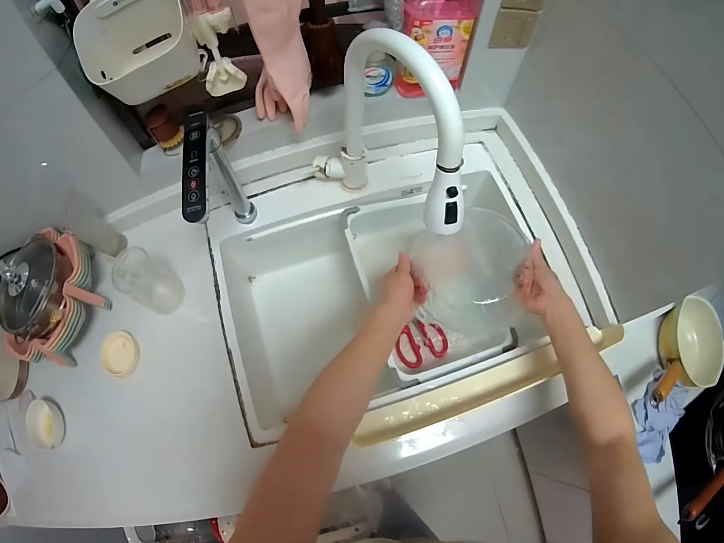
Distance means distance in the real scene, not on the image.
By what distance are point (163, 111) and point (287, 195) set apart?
11.28 inches

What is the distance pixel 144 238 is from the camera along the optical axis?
2.232 ft

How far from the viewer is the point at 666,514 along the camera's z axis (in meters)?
0.41

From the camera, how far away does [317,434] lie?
1.058ft

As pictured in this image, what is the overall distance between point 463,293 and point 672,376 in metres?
0.44

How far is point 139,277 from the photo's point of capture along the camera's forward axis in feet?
1.78

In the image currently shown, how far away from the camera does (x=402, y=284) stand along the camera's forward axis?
51.8 centimetres

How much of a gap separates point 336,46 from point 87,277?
1.900 ft

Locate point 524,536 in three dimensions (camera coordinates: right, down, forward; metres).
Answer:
(0.636, 1.015, 1.023)

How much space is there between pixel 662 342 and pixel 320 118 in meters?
0.82

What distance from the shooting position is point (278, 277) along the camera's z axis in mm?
799

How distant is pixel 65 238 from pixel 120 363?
0.27 m

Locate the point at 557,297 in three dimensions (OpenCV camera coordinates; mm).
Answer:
(279, 33, 463)

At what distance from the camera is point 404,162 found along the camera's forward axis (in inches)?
27.35

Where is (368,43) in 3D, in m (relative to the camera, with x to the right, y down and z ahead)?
(0.006, -0.262, 0.356)

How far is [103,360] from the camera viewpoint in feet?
1.78

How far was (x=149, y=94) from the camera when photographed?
425 millimetres

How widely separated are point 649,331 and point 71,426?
117.0 cm
